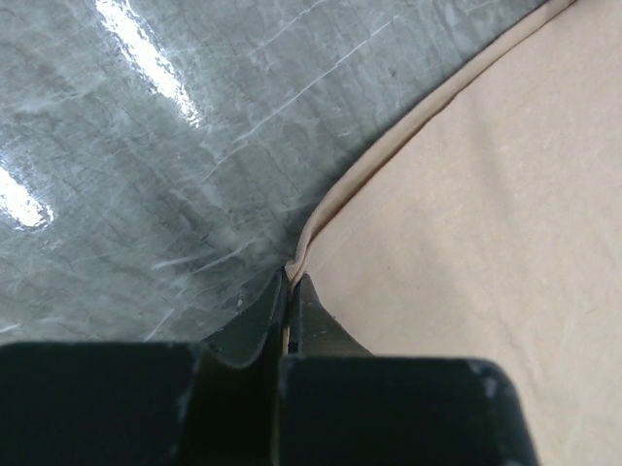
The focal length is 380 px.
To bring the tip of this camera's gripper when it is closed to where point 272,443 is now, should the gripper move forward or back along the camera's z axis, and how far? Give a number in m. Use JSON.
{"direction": "back", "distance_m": 0.079}

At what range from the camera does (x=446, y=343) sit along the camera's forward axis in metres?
0.225

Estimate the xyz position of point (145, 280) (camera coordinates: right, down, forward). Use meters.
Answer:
(-0.064, 0.017, 0.147)

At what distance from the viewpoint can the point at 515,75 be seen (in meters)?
0.193

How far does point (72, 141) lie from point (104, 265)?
4.5cm

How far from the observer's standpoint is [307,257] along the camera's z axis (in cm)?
17.2

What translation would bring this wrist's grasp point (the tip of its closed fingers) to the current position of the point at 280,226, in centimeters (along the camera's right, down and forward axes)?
(-0.7, -2.1, 1.5)

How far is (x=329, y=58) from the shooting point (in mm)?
155

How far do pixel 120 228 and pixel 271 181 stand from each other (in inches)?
2.37

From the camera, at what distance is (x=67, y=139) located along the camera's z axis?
0.126 meters

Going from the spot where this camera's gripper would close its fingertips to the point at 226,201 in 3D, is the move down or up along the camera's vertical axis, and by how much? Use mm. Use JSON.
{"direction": "up", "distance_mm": 31}

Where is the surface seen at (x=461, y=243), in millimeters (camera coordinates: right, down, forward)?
(83, 4, 208)

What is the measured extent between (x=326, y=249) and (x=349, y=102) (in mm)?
66

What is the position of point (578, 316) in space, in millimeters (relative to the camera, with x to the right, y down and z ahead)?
(196, 59, 274)

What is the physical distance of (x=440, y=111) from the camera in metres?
0.182

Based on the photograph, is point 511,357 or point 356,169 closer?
point 356,169

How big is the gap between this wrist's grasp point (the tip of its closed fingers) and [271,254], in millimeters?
22

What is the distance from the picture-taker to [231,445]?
0.173ft

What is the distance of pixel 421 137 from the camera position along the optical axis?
181 millimetres

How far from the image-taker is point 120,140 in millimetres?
132

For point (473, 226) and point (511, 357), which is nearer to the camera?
point (473, 226)

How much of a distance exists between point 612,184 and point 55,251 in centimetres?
31.7

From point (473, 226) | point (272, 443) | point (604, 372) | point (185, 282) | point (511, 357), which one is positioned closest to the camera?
point (272, 443)

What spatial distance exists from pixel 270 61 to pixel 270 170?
42mm

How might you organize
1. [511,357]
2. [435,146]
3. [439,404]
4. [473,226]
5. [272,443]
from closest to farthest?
[439,404], [272,443], [435,146], [473,226], [511,357]

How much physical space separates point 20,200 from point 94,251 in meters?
0.028

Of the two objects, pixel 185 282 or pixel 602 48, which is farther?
pixel 602 48
